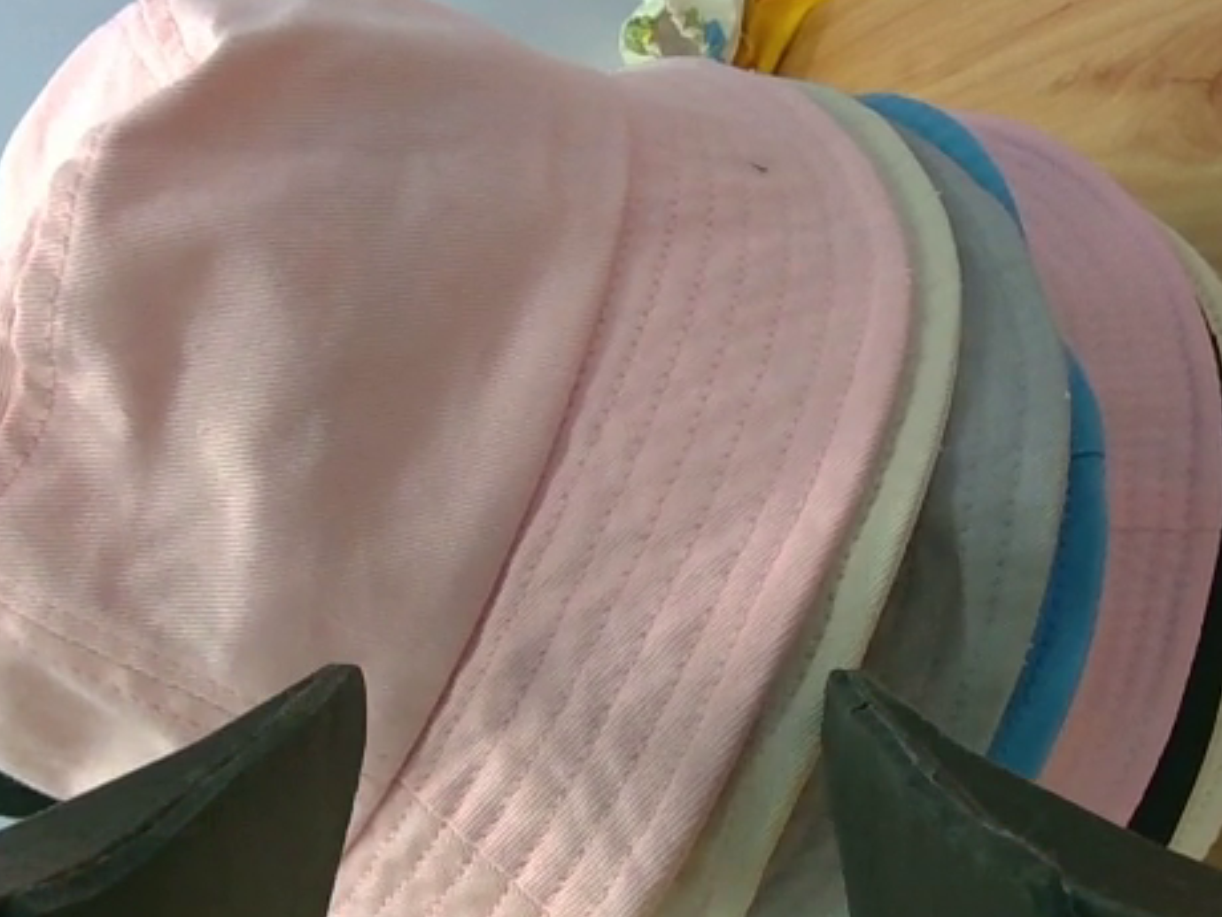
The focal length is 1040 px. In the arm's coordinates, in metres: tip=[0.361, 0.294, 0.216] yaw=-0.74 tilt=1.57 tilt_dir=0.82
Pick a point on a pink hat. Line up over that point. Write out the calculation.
Pink hat: pixel (410, 346)
Spot straight below the gripper: (659, 717)
Error right in the image ≈ 0.010 m (as if seen from straight overhead; perspective puts the point's pixel left of the landing spot)
Error up in the image ≈ 0.044 m
Image right, in the arm's axes = (cos(yaw), sin(yaw)) = (cos(-0.74), sin(-0.74)) = (0.738, -0.674)
Image up, in the arm's axes = (-sin(yaw), cos(yaw)) = (0.674, 0.738)
Move = error right · image right + error up · image up = 0.010 · (0.738, -0.674) + 0.044 · (0.674, 0.738) = (0.037, 0.026) m
Goal = tip + move = (0.361, 0.294) + (0.037, 0.026) = (0.398, 0.320) m
Distance to move = √(0.037² + 0.026²) = 0.045 m
Lined up before moving (within 0.02 m)? 0.045 ≥ 0.02, so no
